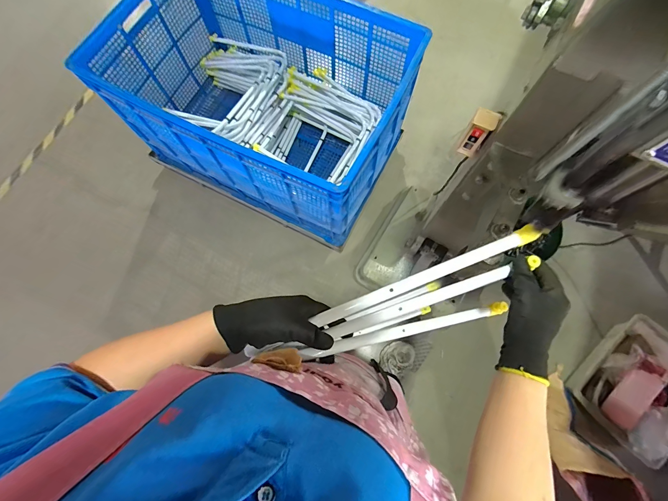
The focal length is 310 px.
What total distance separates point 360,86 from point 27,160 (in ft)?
5.508

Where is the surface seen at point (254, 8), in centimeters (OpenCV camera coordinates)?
(-32.8, -99.4, 126.7)

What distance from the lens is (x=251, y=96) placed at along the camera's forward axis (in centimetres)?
125.7

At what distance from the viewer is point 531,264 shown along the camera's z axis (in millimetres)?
419

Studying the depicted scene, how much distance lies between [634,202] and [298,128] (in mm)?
1424

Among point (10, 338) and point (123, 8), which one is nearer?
point (123, 8)

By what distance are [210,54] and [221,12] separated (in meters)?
0.183

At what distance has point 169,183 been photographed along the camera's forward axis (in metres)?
1.476

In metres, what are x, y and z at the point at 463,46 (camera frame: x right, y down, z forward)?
(0.787, -1.242, 1.874)

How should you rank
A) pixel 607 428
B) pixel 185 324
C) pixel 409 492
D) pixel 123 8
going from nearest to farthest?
pixel 409 492
pixel 185 324
pixel 123 8
pixel 607 428

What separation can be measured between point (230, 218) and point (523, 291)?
1307 millimetres

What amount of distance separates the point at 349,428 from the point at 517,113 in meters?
0.588

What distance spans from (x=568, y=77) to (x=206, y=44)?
59.16 inches

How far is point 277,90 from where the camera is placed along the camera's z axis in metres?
1.340

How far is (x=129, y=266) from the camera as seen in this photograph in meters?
1.530

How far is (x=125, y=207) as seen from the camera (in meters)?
1.557

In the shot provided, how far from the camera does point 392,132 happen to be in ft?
3.780

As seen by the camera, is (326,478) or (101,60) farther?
(101,60)

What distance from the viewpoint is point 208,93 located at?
1.561 meters

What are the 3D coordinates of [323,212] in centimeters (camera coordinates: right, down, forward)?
(-4.0, -14.1, 114.7)

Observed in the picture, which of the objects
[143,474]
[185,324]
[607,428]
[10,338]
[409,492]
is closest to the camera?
[143,474]

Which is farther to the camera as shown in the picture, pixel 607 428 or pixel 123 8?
pixel 607 428

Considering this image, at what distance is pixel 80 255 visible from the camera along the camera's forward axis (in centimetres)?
153.8
